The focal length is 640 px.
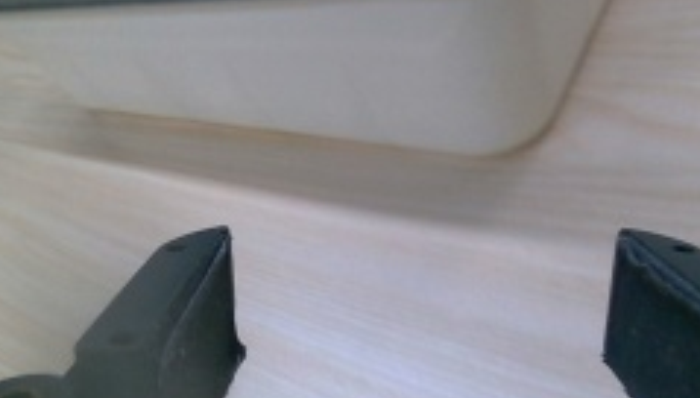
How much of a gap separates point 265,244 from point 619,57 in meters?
0.149

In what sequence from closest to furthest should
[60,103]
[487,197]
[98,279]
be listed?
[487,197]
[98,279]
[60,103]

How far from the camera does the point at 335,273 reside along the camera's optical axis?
0.720 ft

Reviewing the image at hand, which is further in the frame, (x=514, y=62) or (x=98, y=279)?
(x=98, y=279)

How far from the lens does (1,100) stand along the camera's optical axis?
43.1cm

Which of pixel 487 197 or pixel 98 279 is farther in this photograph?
pixel 98 279

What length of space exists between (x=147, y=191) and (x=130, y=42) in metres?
0.067

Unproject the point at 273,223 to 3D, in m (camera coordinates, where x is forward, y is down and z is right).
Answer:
(0.247, 0.010, -0.029)

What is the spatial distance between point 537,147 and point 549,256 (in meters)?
0.046

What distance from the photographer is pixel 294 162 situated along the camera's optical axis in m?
0.266

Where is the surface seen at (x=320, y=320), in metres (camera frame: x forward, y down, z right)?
(0.209, 0.040, -0.010)

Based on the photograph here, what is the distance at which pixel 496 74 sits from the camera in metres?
0.195

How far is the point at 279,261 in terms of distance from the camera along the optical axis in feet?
0.765

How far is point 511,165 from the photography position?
22.1 centimetres

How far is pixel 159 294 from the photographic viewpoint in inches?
3.13

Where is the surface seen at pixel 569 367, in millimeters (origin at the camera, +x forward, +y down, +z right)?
(167, 45, 59)

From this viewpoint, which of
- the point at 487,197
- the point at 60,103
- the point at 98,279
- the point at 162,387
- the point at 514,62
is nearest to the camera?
the point at 162,387

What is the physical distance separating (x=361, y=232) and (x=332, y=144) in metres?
0.051

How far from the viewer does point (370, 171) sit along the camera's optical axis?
0.802 ft

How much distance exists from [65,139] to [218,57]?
0.158 meters

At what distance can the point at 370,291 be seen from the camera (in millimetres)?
209

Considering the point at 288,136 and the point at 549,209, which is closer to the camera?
the point at 549,209

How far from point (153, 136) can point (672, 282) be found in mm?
283
